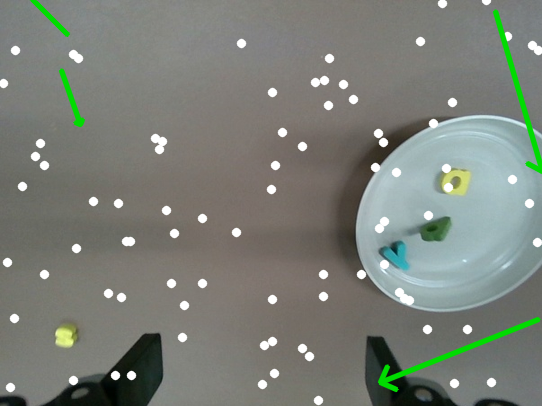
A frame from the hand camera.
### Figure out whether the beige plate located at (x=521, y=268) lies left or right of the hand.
Right

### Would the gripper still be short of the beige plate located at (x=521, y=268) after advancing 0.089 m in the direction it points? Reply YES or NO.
YES

